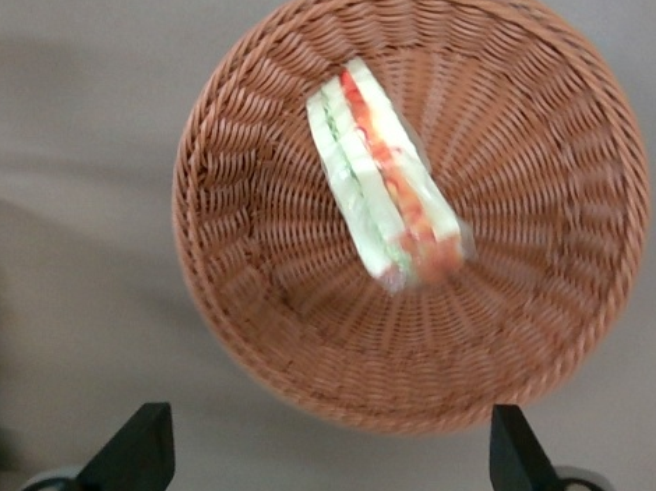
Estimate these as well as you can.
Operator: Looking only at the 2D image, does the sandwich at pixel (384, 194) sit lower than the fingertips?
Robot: No.
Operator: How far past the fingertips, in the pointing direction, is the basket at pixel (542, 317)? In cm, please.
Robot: That'd be 20.8 centimetres.
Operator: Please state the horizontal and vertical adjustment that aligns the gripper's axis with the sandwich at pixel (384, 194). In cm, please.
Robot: It's 1.7 centimetres to the right and 5.5 centimetres up.
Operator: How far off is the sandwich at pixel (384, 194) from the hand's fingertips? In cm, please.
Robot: About 13.8 centimetres.
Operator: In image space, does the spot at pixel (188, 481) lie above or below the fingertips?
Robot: The spot at pixel (188, 481) appears below the fingertips in the photo.
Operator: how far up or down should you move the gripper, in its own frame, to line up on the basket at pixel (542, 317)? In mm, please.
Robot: The TCP, moving up or down in the gripper's frame to center on the basket at pixel (542, 317), needs to go 37 millimetres down.
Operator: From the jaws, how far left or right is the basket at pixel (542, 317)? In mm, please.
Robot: My estimate is 128 millimetres to the right.
